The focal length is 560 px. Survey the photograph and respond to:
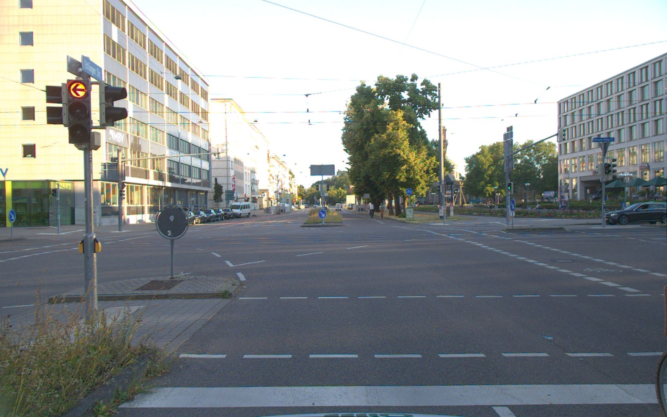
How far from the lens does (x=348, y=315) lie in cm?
822

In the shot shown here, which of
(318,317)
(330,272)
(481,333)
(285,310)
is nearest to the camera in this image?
(481,333)

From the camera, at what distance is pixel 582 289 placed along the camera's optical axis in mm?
10674

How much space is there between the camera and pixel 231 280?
36.5 feet

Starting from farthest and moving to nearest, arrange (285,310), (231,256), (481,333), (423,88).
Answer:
(423,88), (231,256), (285,310), (481,333)

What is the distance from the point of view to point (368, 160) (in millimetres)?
73872

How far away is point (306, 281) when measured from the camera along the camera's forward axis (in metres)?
11.9

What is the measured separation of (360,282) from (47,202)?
1769 inches

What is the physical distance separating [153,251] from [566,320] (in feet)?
51.4

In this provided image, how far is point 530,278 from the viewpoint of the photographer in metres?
12.3

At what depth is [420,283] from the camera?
11523 mm

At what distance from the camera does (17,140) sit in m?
52.3

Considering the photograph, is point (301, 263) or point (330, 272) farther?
point (301, 263)

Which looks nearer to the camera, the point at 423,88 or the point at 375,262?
the point at 375,262

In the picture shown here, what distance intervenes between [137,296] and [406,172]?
52369 mm

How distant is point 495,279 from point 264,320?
6.14 metres

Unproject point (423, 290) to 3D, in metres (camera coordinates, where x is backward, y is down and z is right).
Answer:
(-10.59, 1.54, 1.60)

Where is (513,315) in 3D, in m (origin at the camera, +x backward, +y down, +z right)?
(-8.19, 1.54, 2.56)

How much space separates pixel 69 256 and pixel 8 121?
40.7m

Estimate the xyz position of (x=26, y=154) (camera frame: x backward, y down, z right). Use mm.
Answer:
(-56746, -4891, -31629)

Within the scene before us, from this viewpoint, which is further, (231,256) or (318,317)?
(231,256)

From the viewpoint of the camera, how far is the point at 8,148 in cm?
5224

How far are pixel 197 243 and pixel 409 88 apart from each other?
46513 mm
